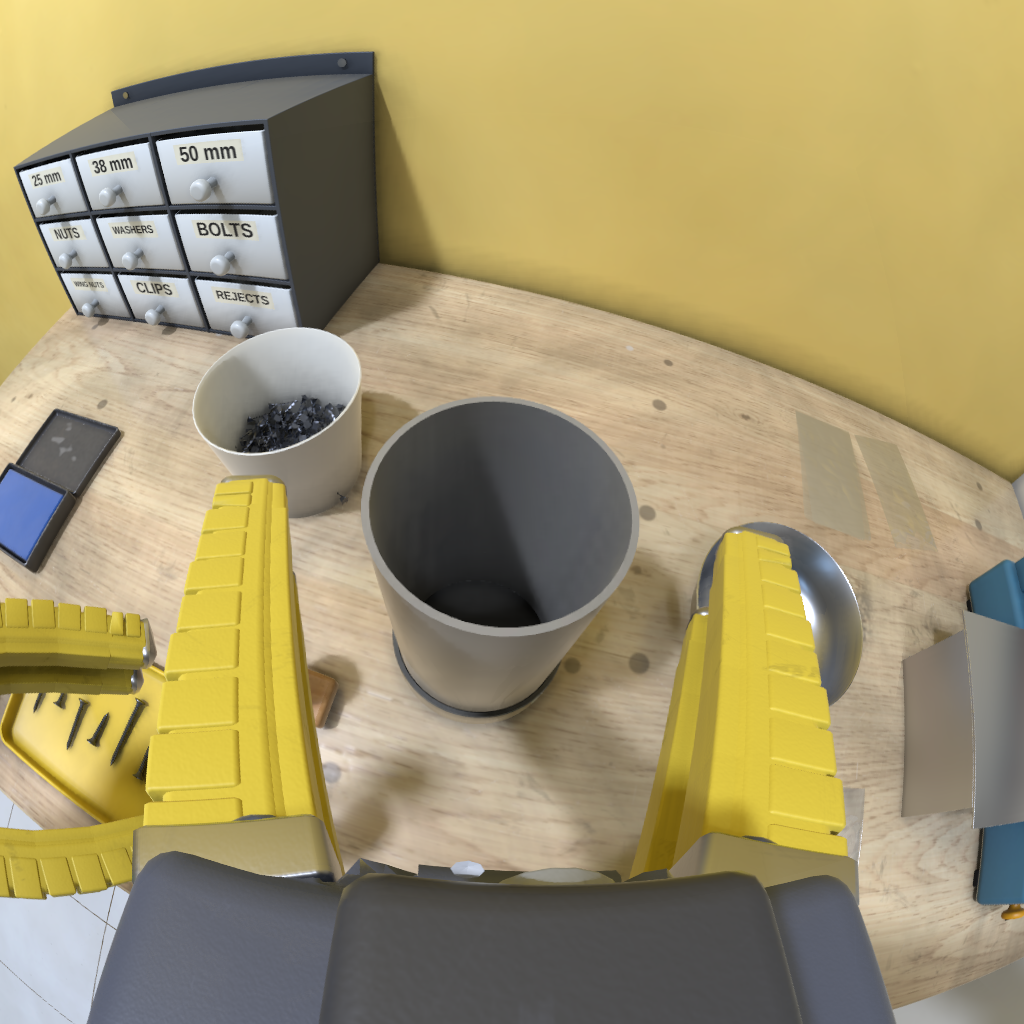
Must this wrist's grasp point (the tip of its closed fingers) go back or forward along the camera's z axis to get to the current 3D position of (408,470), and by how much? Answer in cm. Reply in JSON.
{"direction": "forward", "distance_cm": 4.1}

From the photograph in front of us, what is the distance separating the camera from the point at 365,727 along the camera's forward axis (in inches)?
10.45

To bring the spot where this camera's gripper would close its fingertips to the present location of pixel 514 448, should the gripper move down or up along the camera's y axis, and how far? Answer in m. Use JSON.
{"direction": "up", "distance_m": 0.041}

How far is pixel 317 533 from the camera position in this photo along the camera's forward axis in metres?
0.326

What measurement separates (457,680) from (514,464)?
91 millimetres

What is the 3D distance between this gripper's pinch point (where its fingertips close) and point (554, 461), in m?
0.068

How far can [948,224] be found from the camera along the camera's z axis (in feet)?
0.930

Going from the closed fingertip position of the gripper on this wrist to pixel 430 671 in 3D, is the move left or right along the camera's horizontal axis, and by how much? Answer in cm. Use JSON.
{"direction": "left", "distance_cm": 3.0}

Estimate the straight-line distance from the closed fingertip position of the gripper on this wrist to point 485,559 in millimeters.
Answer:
146

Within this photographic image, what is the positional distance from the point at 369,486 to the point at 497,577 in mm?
165

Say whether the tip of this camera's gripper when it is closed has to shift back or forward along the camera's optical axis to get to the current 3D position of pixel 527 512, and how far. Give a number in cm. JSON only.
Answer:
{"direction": "forward", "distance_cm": 9.3}

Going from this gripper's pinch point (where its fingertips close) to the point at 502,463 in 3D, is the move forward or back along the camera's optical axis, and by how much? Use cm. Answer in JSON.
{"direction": "forward", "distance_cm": 6.6}

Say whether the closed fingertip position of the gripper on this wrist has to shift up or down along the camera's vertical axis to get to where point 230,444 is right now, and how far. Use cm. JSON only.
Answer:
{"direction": "up", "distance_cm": 6.3}

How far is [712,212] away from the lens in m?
0.371

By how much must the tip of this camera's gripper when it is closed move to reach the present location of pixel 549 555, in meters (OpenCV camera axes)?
(0.022, 0.006, 0.107)

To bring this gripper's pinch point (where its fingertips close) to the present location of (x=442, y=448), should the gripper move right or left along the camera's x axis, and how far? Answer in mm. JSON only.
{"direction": "left", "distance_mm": 24}

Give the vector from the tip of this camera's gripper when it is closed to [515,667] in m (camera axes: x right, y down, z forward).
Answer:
(0.004, 0.038, 0.024)

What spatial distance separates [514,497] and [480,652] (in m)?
0.096

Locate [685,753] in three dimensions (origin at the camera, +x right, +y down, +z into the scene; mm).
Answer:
(39, 55, 102)

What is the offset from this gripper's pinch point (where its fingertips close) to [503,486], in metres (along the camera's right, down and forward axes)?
(-0.001, -0.027, 0.081)
